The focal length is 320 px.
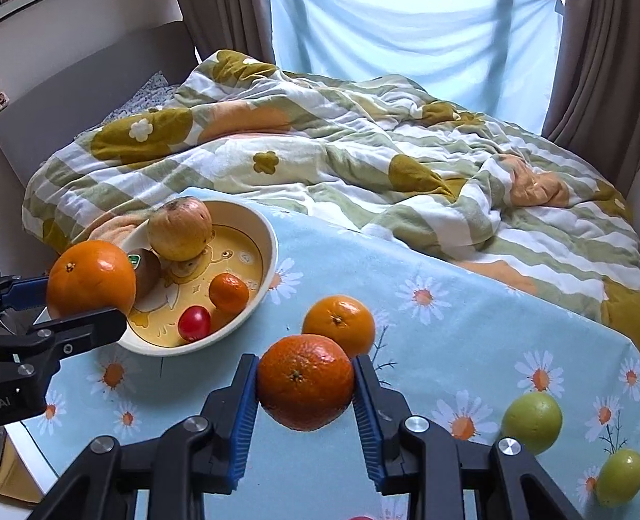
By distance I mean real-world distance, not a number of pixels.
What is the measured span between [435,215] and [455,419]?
38.2 cm

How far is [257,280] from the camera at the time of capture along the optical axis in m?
0.31

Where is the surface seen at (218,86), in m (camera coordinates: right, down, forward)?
(-0.344, -0.619, 0.955)

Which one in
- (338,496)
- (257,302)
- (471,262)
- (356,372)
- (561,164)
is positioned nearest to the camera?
(356,372)

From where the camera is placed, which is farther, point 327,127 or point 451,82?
point 451,82

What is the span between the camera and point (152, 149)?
0.81m

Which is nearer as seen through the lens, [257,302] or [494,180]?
[257,302]

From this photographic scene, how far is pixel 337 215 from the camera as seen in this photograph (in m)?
0.61

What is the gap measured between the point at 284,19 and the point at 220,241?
1.46 metres

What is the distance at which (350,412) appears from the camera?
0.753ft

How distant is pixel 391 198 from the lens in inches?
26.86

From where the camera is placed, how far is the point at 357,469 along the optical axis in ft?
0.65

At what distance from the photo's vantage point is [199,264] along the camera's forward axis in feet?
1.08

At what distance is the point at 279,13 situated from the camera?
3.885ft

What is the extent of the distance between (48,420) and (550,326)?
544 mm

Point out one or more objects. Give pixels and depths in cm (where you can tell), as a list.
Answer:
- bowl (268, 263): 30.1 cm
- curtained window (410, 31)
- daisy-print tablecloth (456, 335): 26.8 cm
- rumpled flower-patterned duvet (353, 150): 74.3 cm
- orange (339, 324): 23.0 cm
- grey headboard (95, 103): 95.6 cm

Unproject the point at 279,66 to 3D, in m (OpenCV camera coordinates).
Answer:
(-0.191, -0.997, 1.400)

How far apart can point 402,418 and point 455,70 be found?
4.860 feet
